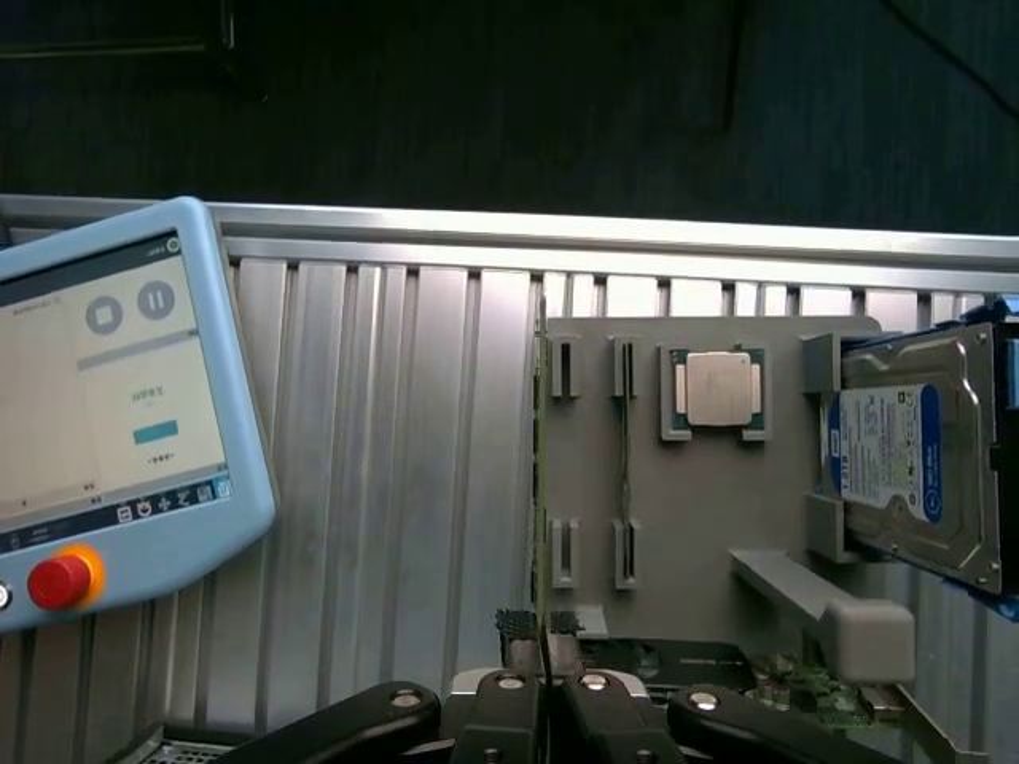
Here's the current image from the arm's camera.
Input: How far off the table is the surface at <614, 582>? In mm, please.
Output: 16
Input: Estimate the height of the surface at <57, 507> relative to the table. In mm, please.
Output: 38
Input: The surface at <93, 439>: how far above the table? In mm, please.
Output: 38
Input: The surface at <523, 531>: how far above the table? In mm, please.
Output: 0
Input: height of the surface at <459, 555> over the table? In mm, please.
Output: 0
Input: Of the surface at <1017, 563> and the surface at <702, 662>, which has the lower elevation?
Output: surface at <702, 662>
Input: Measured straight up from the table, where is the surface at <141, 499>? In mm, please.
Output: 39
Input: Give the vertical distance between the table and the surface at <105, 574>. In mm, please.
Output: 43
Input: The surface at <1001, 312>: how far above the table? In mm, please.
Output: 149
